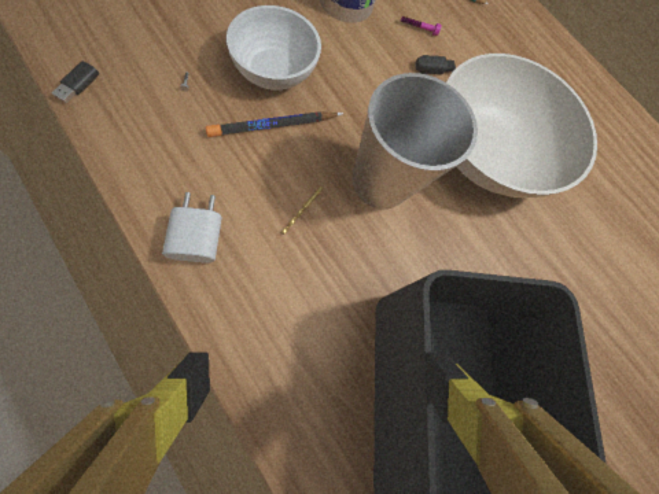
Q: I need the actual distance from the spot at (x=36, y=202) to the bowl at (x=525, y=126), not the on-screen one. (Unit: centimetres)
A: 139 cm
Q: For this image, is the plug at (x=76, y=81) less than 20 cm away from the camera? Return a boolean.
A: false
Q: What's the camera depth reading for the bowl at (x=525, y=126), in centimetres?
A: 35 cm
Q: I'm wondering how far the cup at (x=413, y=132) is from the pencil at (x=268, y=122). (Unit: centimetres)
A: 12 cm
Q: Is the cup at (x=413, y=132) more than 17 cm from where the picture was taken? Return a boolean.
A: true
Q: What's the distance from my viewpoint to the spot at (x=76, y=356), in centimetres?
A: 80 cm
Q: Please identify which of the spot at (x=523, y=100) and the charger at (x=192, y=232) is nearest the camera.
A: the charger at (x=192, y=232)
